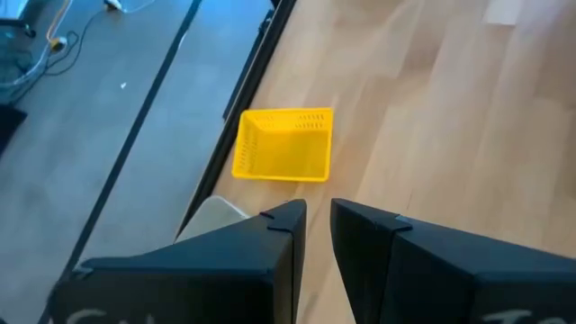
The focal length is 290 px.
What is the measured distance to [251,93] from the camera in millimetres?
547

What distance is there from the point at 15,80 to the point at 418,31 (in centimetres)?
248.5

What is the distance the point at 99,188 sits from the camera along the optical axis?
5.114ft

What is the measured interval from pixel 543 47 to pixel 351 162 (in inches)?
12.84

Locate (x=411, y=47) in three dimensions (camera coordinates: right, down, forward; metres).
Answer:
(0.203, -0.196, 0.486)

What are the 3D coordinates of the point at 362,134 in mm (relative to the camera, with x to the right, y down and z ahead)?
(115, -47, 466)

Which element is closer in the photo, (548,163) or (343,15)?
(548,163)

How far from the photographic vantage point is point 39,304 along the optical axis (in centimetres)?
144.2

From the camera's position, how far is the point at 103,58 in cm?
186.6

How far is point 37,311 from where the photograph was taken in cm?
143.1

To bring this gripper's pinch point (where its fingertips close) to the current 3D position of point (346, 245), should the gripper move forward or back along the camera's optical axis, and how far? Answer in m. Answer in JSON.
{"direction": "back", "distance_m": 0.023}

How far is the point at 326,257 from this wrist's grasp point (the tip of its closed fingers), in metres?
0.344

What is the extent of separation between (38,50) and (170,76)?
1187 mm

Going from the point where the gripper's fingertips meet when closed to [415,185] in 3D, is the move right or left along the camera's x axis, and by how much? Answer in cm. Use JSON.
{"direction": "right", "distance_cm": 17.0}

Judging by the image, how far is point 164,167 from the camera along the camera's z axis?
1.484 meters

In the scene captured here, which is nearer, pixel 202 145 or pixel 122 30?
pixel 202 145

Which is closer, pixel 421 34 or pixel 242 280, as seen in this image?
pixel 242 280

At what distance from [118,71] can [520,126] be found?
2033mm

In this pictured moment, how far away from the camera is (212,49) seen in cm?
162.5

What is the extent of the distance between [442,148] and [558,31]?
0.244 m

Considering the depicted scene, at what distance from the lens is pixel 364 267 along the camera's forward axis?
0.073 metres

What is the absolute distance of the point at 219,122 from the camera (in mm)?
1471

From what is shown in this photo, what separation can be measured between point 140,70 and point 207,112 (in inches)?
23.53

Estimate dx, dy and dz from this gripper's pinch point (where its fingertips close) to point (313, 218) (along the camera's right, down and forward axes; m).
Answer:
(0.026, 0.065, 0.341)

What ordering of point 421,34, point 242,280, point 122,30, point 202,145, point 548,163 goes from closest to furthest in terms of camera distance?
point 242,280 < point 548,163 < point 421,34 < point 202,145 < point 122,30

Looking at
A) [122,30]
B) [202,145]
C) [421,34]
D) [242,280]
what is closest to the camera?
[242,280]

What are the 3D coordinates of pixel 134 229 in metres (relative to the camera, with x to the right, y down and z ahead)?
(-0.767, 0.324, 1.422)
